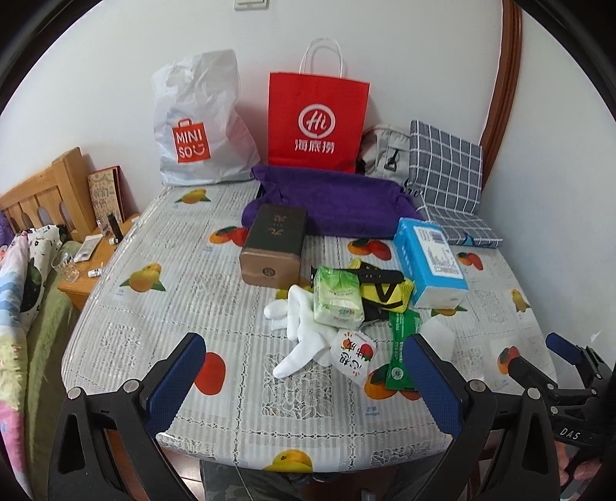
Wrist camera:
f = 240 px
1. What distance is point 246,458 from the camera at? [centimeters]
17.9 centimeters from the camera.
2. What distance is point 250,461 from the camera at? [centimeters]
17.8 centimeters from the camera.
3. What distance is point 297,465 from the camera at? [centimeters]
18.0 centimeters from the camera.
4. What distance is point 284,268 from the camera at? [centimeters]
30.5 centimeters from the camera.
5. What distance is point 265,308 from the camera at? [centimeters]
28.2 centimeters from the camera.
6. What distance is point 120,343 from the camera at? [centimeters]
23.6 centimeters from the camera.
